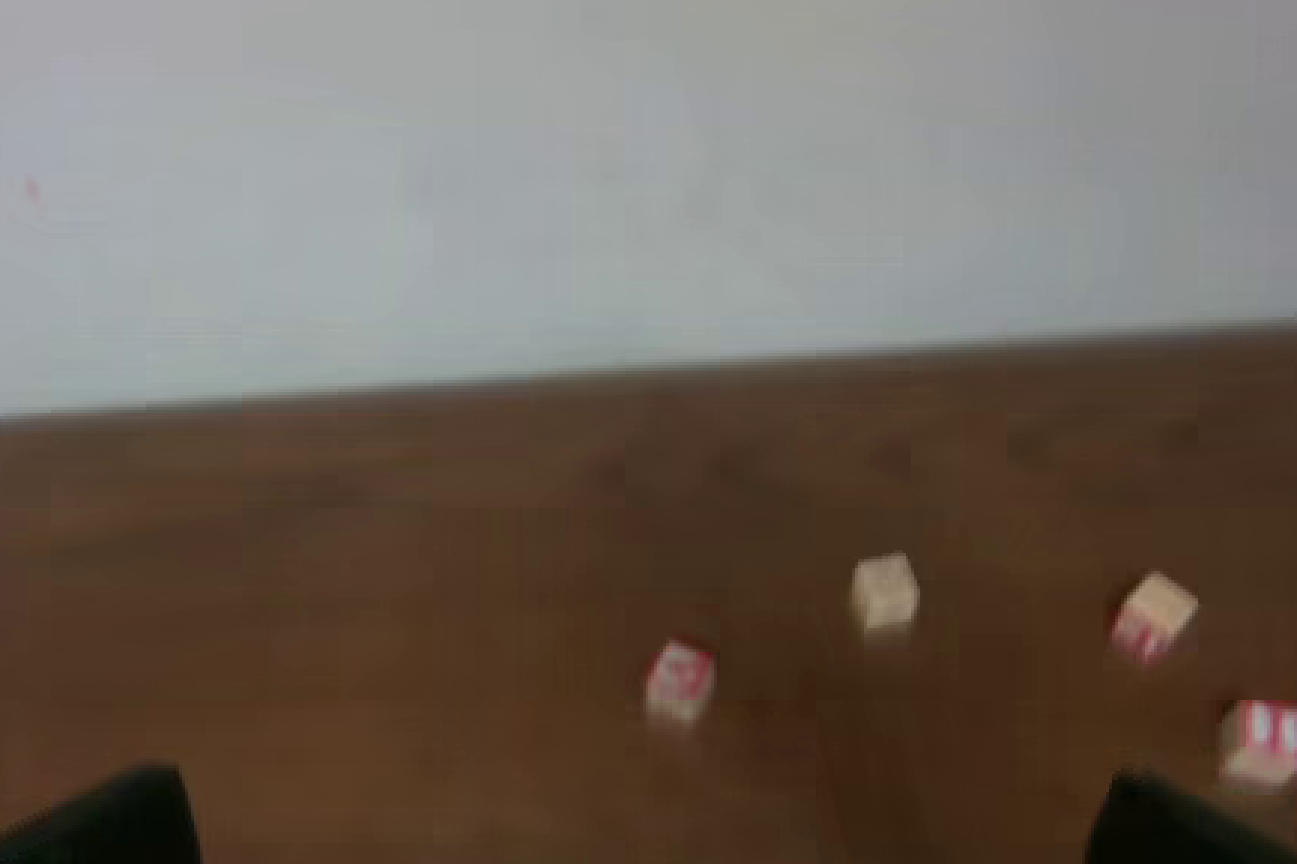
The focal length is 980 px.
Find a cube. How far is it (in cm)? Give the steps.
Position in the image: (1265, 724)
Endpoints: (1265, 701), (1265, 787)
Span in pixels = 787 − 701 = 86 px
Actual span ≈ 4.7 cm
Depth = focal length × actual span ÷ span in pixels = 980 × 4.7 ÷ 86 = 53.6 cm
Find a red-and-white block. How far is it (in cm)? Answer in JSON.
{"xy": [679, 680], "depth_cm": 55.1}
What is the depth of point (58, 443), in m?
0.763
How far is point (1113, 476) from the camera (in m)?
0.645
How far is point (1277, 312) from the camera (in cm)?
75.1
